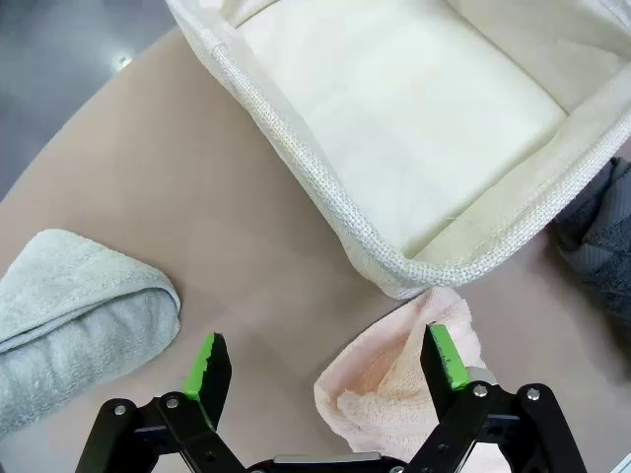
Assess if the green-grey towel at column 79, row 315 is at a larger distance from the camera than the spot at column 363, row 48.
No.

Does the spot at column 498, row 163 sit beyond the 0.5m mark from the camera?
No.

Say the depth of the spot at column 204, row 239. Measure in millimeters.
263mm.

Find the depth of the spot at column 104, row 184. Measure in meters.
0.28m.

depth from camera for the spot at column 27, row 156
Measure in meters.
1.45m.

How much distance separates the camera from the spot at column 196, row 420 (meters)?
0.09m.

